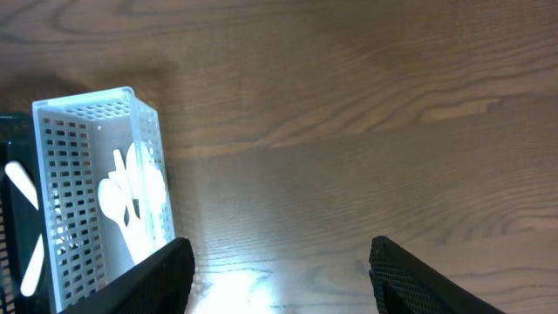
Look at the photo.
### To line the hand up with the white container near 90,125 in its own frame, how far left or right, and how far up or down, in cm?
27.5 centimeters to the left, 5.9 centimeters down

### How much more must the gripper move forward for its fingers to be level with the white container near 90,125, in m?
approx. 0.320 meters

